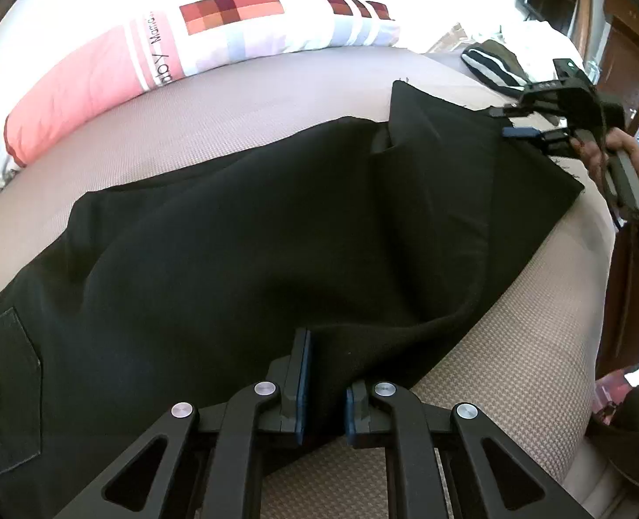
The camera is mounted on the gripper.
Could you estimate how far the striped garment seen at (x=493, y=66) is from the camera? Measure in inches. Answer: 20.3in
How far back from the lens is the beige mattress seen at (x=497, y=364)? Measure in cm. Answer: 12.3cm
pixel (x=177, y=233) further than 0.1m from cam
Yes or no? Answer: Yes
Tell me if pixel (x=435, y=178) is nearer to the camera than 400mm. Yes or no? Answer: Yes
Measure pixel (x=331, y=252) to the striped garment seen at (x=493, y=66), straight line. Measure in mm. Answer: 844mm
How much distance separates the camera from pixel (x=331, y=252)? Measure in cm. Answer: 14.6cm
